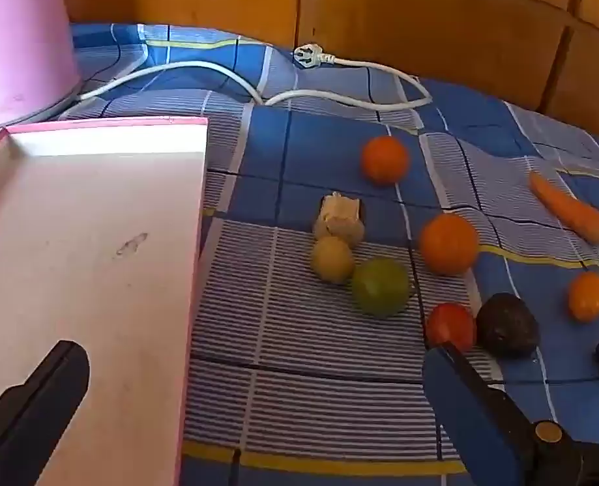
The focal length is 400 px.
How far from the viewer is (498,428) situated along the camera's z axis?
72 millimetres

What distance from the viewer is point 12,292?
0.615ft

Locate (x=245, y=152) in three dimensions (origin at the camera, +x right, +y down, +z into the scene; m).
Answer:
(-0.044, -0.075, 0.323)

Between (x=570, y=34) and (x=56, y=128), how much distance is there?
2.180 ft

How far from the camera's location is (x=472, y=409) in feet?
0.27

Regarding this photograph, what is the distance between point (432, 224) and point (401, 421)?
0.13m

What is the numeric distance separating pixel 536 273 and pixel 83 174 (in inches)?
13.97

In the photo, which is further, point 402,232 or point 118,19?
point 118,19

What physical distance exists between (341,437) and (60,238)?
203 mm

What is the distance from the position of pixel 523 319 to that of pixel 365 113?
10.61 inches

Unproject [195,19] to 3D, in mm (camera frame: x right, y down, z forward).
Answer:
(-129, -292, 449)

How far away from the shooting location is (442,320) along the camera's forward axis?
0.667 feet

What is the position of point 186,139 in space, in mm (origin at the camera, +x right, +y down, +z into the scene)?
(-86, -80, 292)

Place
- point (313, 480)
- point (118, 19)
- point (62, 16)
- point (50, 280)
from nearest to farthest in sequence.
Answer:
point (313, 480) < point (50, 280) < point (62, 16) < point (118, 19)

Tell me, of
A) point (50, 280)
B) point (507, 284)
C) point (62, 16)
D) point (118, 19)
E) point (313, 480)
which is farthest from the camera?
point (118, 19)

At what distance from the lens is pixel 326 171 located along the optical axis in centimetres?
32.0

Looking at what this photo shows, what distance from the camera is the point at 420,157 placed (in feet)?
1.18

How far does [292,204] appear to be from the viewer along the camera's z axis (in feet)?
0.93

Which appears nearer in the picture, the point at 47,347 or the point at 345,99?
the point at 47,347

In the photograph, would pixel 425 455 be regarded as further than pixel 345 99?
No

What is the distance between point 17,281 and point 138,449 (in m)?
0.13

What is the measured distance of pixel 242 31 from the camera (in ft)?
1.53

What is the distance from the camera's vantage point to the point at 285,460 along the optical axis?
0.512 feet
